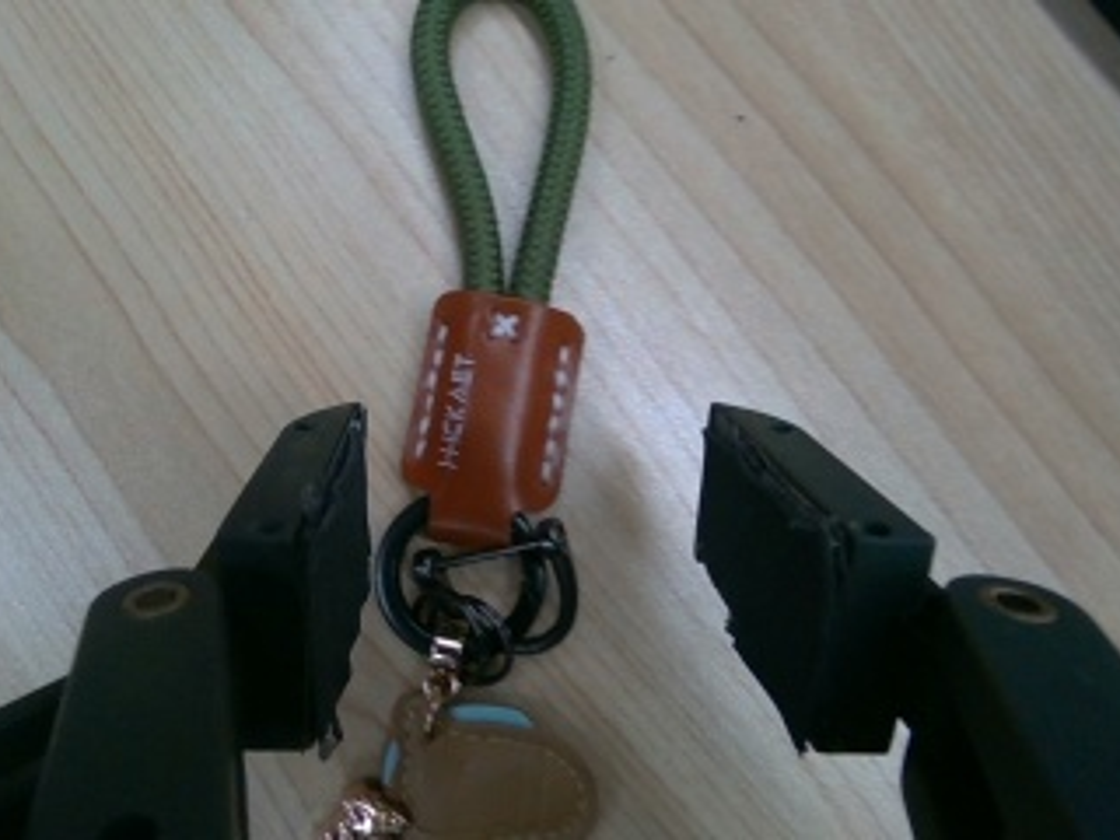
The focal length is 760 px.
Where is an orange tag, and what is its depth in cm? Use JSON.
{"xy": [502, 365], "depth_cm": 11.9}
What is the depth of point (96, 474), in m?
0.130
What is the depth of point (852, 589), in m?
0.069
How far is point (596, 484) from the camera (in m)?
0.130
